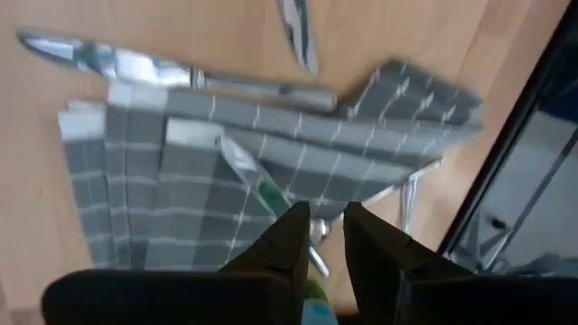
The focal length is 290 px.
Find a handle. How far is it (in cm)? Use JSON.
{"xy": [313, 98], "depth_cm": 23.8}
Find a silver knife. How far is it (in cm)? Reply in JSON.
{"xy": [125, 64], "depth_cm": 19.2}
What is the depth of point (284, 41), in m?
0.22
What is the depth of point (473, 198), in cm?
35.5
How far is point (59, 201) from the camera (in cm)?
22.2
